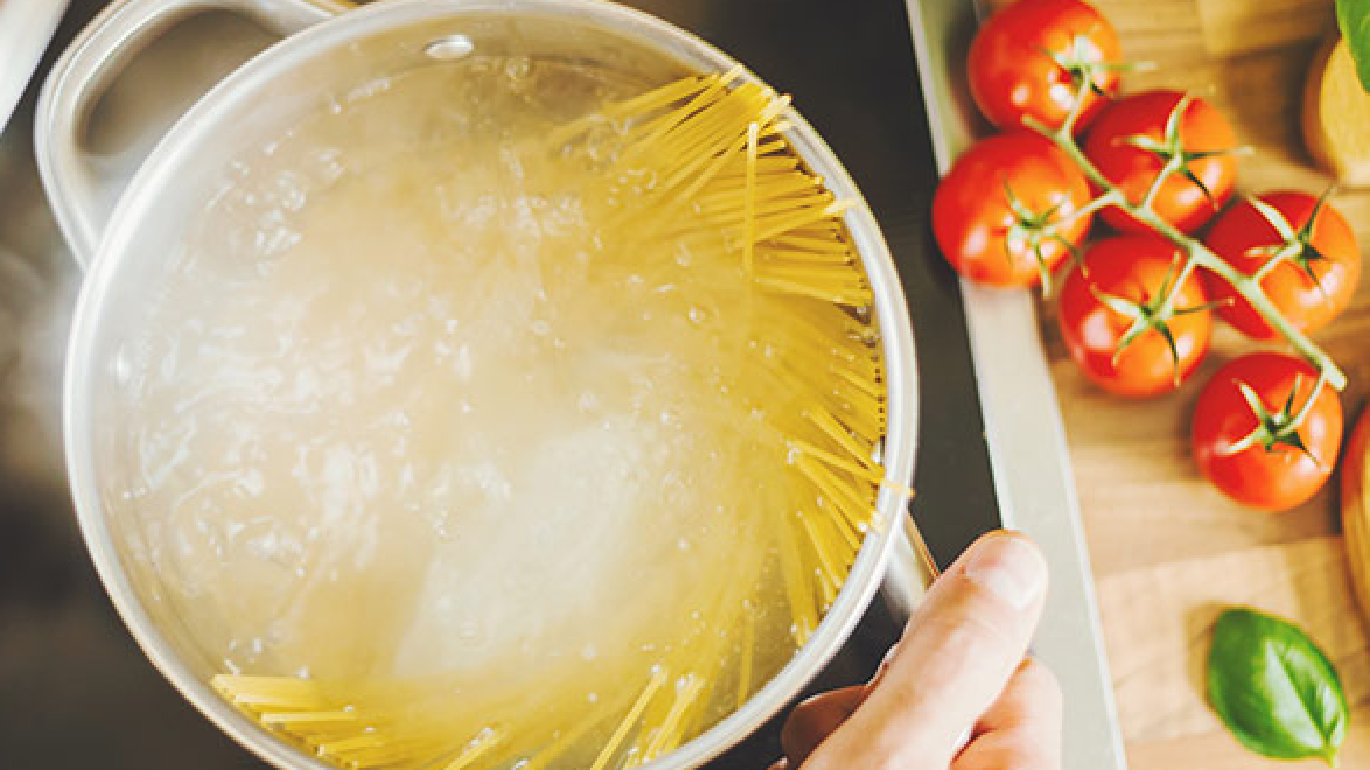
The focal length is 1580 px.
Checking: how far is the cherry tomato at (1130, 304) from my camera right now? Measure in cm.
39.6 cm.

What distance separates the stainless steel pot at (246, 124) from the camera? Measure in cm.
39.3 cm.

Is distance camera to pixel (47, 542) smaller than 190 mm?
No.

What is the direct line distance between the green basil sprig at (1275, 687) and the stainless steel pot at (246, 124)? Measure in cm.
30.3 cm.

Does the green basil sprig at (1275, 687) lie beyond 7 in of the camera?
Yes.

